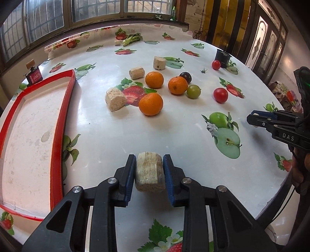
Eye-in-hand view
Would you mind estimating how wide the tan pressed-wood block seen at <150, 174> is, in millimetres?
25
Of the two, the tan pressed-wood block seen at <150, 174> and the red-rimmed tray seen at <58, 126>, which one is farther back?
red-rimmed tray
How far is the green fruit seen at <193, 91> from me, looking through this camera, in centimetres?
20.0
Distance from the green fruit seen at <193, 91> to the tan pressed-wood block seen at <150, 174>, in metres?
0.167
